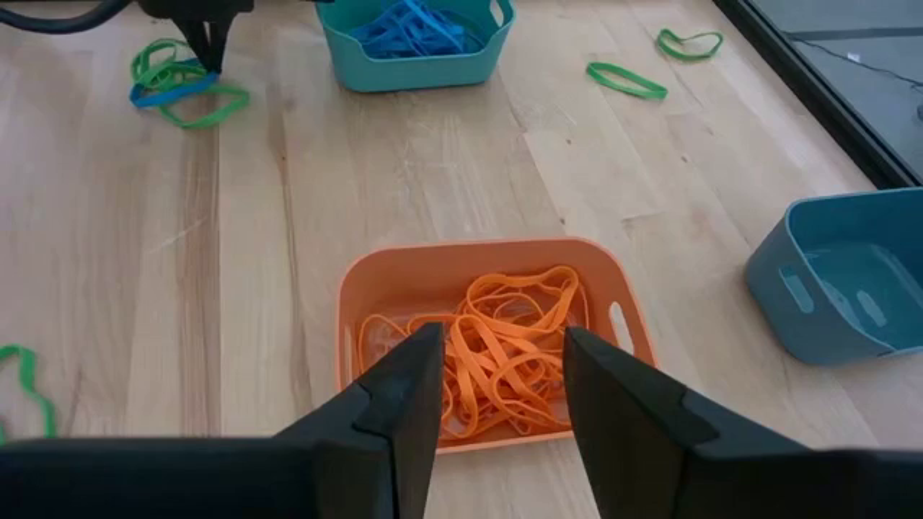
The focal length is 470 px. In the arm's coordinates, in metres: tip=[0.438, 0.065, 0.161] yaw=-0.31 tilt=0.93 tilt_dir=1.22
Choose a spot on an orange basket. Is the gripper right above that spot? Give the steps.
Orange basket: pixel (405, 281)
Going straight down, the gripper lands at: (469, 453)
Offset right in the picture ~ -0.037 m
Offset up in the picture ~ 0.090 m
Picture right, in the arm's axes = (cos(yaw), sin(yaw)) = (cos(-0.31), sin(-0.31)) = (0.952, -0.305)
Picture up, in the arm's axes = (-sin(yaw), cos(yaw)) = (0.305, 0.952)
Move = offset right * picture right + offset up * picture up = -0.037 * (0.952, -0.305) + 0.090 * (0.305, 0.952) = (-0.008, 0.097) m
Goal = tip + move = (0.438, 0.065) + (-0.008, 0.097) = (0.430, 0.162) m
Length of the move = sqrt((-0.008)**2 + 0.097**2) = 0.097 m
Lined up (within 0.02 m)? 0.097 >= 0.02, so no
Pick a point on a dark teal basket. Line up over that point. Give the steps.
Dark teal basket: pixel (834, 267)
Going straight down, the gripper lands at: (469, 453)
Offset right in the picture ~ 0.279 m
Offset up in the picture ~ 0.145 m
Picture right, in the arm's axes = (cos(yaw), sin(yaw)) = (cos(-0.31), sin(-0.31)) = (0.952, -0.305)
Picture up, in the arm's axes = (-sin(yaw), cos(yaw)) = (0.305, 0.952)
Move = offset right * picture right + offset up * picture up = 0.279 * (0.952, -0.305) + 0.145 * (0.305, 0.952) = (0.310, 0.053) m
Goal = tip + move = (0.438, 0.065) + (0.310, 0.053) = (0.748, 0.118) m
Length of the move = sqrt(0.310**2 + 0.053**2) = 0.314 m
Already lined up (within 0.02 m)? 0.314 >= 0.02, so no
